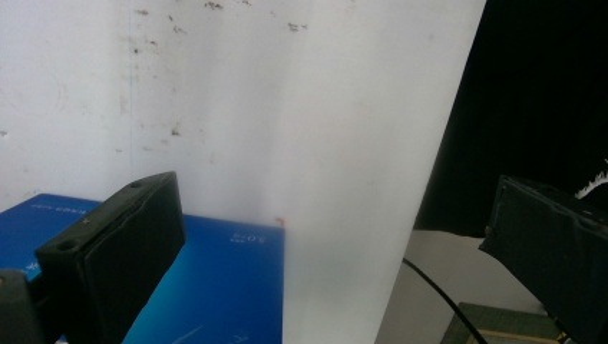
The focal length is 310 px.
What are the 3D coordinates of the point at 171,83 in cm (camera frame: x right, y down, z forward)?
(-11.9, -7.9, 27.8)

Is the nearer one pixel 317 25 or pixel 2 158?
pixel 317 25

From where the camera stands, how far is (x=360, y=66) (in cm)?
28.3

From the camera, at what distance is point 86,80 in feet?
0.895

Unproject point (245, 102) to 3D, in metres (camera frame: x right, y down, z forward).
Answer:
(-0.054, -0.064, 0.287)

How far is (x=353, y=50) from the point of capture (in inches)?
10.94

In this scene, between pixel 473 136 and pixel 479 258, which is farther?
pixel 479 258

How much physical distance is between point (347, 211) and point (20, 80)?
0.323 meters

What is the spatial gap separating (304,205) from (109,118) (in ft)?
0.665

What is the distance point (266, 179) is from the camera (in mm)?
313

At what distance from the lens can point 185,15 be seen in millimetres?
260

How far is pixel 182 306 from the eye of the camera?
207 millimetres

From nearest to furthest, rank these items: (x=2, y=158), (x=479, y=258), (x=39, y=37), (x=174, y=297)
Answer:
1. (x=174, y=297)
2. (x=39, y=37)
3. (x=2, y=158)
4. (x=479, y=258)

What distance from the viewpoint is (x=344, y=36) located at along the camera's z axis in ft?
0.898

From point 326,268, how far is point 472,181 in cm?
25.2

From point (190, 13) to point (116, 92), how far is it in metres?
0.097

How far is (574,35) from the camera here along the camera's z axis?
1.232 feet

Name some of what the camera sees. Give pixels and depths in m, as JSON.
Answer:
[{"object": "blue box", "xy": [222, 285], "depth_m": 0.233}]
